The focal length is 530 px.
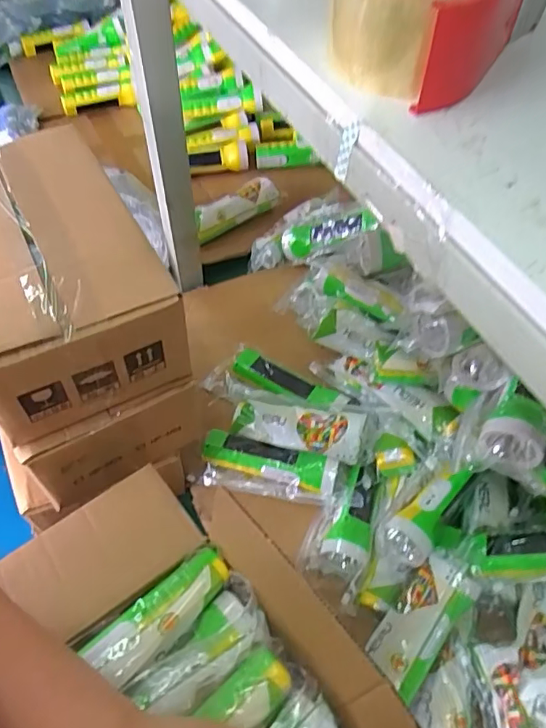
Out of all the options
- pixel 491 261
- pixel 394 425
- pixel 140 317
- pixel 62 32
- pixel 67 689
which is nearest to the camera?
pixel 491 261

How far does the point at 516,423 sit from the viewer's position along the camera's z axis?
47.5 cm

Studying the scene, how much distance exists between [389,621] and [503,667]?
0.356 feet

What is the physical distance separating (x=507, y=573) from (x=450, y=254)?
404mm

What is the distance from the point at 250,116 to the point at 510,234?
0.964 metres

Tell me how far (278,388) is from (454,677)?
38.2 cm

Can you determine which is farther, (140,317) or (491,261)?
(140,317)

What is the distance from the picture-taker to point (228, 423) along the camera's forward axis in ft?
2.332

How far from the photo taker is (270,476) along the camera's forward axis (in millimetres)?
654

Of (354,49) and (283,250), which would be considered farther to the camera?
(283,250)

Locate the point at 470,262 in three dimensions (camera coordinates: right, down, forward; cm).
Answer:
(10.0, -5.2, 27.9)

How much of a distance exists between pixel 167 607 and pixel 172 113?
660 millimetres

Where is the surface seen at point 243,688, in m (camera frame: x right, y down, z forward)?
(-0.020, 0.225, 0.362)

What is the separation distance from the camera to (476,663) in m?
0.521

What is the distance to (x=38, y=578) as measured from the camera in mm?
406

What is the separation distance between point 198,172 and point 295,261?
0.346 m

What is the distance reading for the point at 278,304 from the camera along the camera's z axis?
845mm

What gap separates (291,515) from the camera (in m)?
0.640

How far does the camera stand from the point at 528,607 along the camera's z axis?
0.546 metres

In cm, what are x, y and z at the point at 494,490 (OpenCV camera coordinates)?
(26.3, 15.1, 64.5)

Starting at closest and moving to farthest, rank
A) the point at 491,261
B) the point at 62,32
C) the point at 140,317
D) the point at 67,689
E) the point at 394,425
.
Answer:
1. the point at 491,261
2. the point at 67,689
3. the point at 140,317
4. the point at 394,425
5. the point at 62,32

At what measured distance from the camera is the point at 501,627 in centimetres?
55.7

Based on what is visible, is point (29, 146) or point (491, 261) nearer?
point (491, 261)
